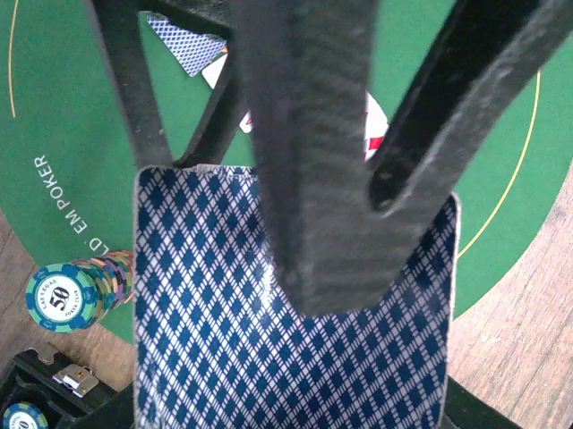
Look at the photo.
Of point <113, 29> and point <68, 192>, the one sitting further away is point <68, 192>.
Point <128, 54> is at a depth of 9.3 centimetres.
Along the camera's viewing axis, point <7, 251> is 28.9 centimetres out.
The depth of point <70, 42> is 28.0 centimetres.
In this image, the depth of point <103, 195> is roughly 28.2 centimetres.
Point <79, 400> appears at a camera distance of 25.6 centimetres.
